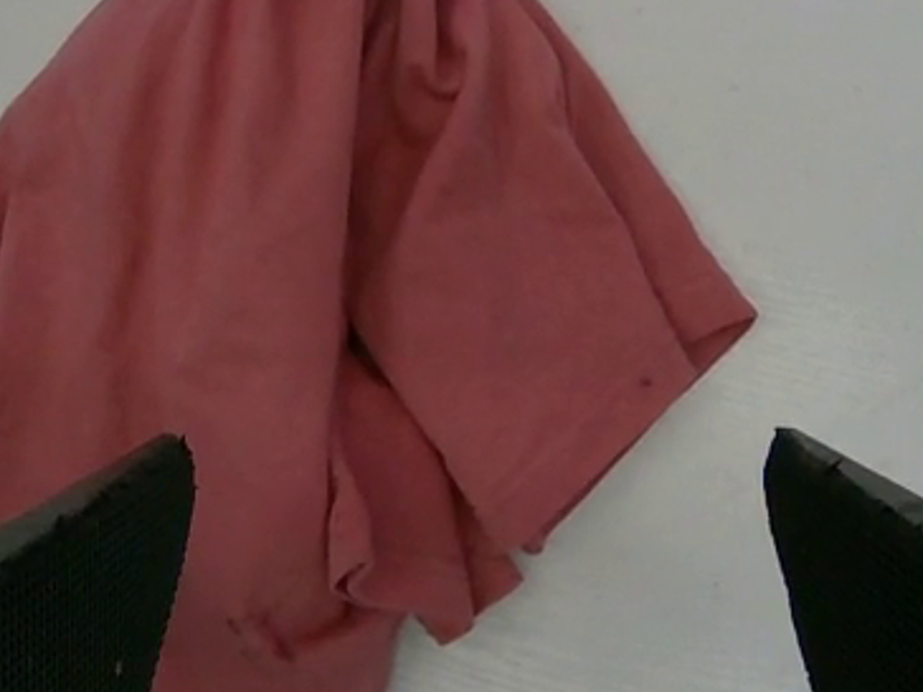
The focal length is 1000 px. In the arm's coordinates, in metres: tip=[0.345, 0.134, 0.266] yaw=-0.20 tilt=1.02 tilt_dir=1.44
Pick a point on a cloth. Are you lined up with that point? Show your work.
Cloth: pixel (325, 219)
Where the gripper would land if it went straight down: (556, 447)
Gap right in the picture ~ -0.077 m
Gap up in the picture ~ 0.077 m
Picture right, in the arm's axes = (cos(yaw), sin(yaw)) = (cos(-0.20), sin(-0.20)) = (0.980, -0.199)
Picture up, in the arm's axes = (-sin(yaw), cos(yaw)) = (0.199, 0.980)
Move = gap right * picture right + gap up * picture up = -0.077 * (0.980, -0.199) + 0.077 * (0.199, 0.980) = (-0.060, 0.091) m
Goal = tip + move = (0.345, 0.134) + (-0.060, 0.091) = (0.285, 0.225) m
Length of the move = sqrt((-0.060)**2 + 0.091**2) = 0.109 m
Lined up (within 0.02 m)? 0.109 >= 0.02, so no
